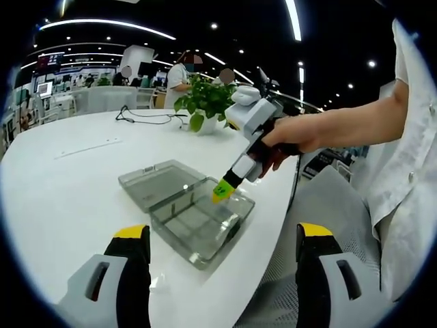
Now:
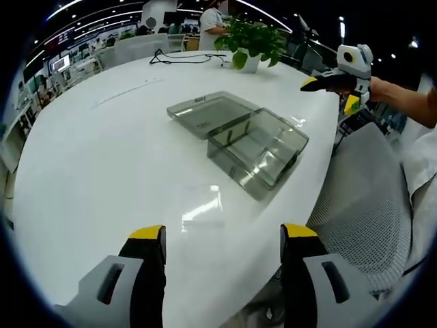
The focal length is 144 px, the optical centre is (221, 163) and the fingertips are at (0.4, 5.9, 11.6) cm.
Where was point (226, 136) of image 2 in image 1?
[169, 209]
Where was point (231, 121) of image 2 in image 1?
[174, 195]
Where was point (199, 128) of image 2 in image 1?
[145, 200]
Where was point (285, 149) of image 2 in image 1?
[230, 217]
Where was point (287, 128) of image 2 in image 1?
[232, 195]
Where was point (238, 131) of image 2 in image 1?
[183, 203]
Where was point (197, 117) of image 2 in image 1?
[145, 188]
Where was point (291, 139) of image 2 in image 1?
[237, 205]
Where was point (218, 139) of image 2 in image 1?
[159, 214]
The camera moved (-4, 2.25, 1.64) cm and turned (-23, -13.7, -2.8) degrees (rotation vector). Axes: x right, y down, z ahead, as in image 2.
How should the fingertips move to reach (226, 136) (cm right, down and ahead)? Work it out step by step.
Same point in image 1: (169, 209)
Lens distortion: too large to triangulate
Estimated depth ≈ 23.7 cm
Right of the camera = (x - centre x) × depth / focal length = (226 - 221) × 23.7 / 144 = 0.8 cm
Down from the camera = (y - centre y) × depth / focal length = (136 - 163) × 23.7 / 144 = -4.4 cm
Offset = (right, down, depth) - fingertips = (0.8, -4.4, 23.7) - (0.4, 5.9, 11.6) = (0.4, -10.3, 12.1) cm
If I closed now, would that point be between the fingertips? no
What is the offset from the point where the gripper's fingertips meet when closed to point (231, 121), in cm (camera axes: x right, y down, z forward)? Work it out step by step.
Same point in image 1: (174, 195)
Lens distortion: too large to triangulate
Estimated depth ≈ 22.9 cm
Right of the camera = (x - centre x) × depth / focal length = (231 - 221) × 22.9 / 144 = 1.6 cm
Down from the camera = (y - centre y) × depth / focal length = (121 - 163) × 22.9 / 144 = -6.7 cm
Offset = (right, down, depth) - fingertips = (1.6, -6.7, 22.9) - (0.4, 5.9, 11.6) = (1.2, -12.6, 11.3) cm
If I closed now, would that point be between the fingertips? no
